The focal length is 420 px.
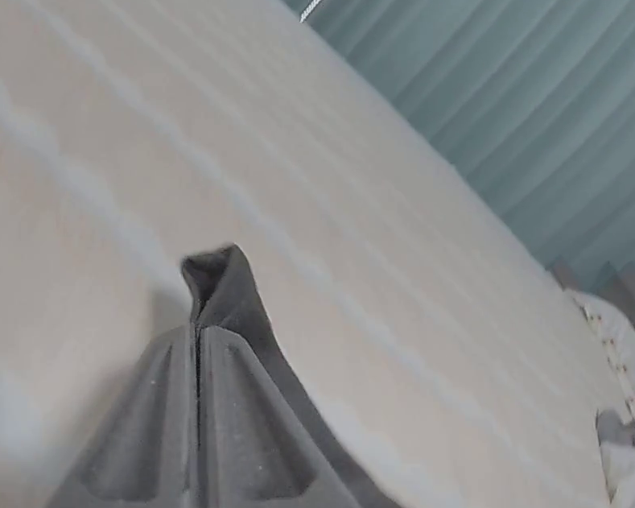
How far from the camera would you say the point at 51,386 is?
97mm

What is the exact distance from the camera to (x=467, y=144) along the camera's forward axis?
4.701 feet

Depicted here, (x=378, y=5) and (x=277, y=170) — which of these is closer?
(x=277, y=170)

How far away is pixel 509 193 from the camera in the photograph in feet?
4.988

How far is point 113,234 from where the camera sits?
139 mm

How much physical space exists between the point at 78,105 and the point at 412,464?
0.752 feet

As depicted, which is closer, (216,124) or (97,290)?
(97,290)

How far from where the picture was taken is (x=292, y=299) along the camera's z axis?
0.671 ft

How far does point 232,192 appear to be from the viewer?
0.216m

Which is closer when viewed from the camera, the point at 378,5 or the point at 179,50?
the point at 179,50

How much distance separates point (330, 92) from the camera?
21.82 inches

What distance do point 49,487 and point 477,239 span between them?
0.659 meters

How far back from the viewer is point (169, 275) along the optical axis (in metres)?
0.151

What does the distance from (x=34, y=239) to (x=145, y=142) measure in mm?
86

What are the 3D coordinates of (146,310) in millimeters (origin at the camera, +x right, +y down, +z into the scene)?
(-55, 21, 135)

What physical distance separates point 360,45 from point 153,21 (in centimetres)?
117.4

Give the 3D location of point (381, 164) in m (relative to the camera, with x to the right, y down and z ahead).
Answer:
(0.079, -0.103, 0.505)

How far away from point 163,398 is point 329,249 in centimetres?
19.7

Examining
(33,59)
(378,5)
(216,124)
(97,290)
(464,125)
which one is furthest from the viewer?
(464,125)

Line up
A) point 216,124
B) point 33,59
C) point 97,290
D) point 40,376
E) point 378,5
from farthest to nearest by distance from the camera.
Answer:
point 378,5 > point 216,124 > point 33,59 > point 97,290 > point 40,376

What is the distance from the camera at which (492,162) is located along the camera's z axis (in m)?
1.461

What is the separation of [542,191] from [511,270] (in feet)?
3.104

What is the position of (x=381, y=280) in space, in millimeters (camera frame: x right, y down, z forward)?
(44, 19, 299)
